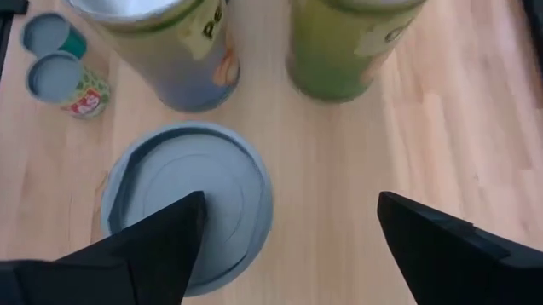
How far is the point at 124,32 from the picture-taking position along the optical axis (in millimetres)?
117

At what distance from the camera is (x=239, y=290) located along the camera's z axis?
169 mm

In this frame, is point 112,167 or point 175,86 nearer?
point 175,86

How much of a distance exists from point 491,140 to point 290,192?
0.309 meters

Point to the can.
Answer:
(188, 71)

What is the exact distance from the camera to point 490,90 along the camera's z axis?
358mm

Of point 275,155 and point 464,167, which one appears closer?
point 275,155

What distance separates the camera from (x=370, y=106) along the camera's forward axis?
0.198 meters

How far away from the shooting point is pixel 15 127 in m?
0.356

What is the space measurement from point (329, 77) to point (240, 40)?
83 millimetres

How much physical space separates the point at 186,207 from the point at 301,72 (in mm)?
128

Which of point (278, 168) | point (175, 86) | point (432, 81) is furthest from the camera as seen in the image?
point (432, 81)

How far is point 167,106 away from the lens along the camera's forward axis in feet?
0.653

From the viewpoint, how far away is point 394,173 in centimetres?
33.5

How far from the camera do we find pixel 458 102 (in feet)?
1.164

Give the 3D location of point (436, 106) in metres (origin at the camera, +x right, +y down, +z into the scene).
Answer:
(0.211, -0.058, 0.354)

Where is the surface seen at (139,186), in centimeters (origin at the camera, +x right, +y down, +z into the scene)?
(-5.6, 1.4, 11.6)
